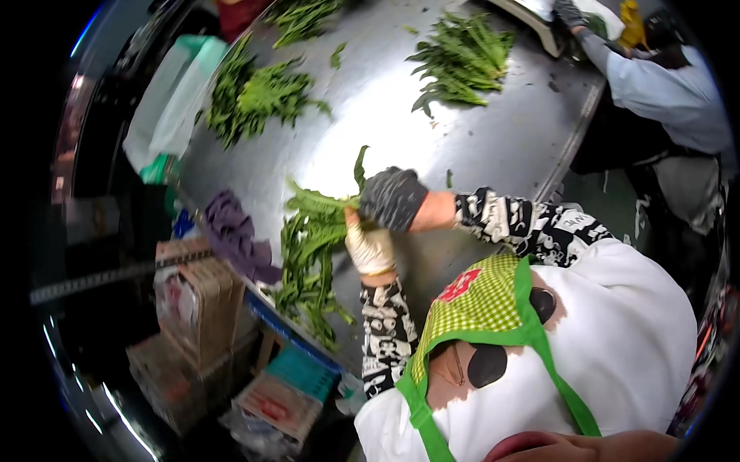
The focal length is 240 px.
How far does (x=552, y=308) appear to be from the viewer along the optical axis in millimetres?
177

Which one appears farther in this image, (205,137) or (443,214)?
(205,137)

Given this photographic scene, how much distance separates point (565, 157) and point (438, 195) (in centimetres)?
37.6

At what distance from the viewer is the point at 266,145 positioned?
53.0cm

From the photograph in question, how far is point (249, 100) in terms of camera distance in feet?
1.523

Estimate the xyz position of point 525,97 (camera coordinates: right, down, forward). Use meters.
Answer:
(0.339, -0.326, 0.417)

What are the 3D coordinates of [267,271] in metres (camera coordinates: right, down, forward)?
(-0.308, 0.101, 0.569)

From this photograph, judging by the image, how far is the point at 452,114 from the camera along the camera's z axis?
0.462 meters

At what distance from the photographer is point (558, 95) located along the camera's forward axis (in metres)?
0.397

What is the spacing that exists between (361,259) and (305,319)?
0.313 metres

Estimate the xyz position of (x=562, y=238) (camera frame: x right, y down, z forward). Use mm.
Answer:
(231, 6, 241)

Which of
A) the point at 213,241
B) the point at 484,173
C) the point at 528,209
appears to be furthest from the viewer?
the point at 213,241

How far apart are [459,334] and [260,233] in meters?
0.537

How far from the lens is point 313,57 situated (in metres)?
0.482

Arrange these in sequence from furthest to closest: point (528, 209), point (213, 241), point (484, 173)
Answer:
1. point (213, 241)
2. point (484, 173)
3. point (528, 209)

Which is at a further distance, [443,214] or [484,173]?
[484,173]

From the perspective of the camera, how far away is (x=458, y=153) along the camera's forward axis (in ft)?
1.541

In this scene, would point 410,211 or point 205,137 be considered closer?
point 410,211

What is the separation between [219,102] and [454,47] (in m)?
0.603

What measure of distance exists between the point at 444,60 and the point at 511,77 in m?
0.175

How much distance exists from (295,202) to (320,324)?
32.4cm

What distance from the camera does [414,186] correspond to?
32.5 cm

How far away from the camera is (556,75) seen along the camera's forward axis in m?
0.387
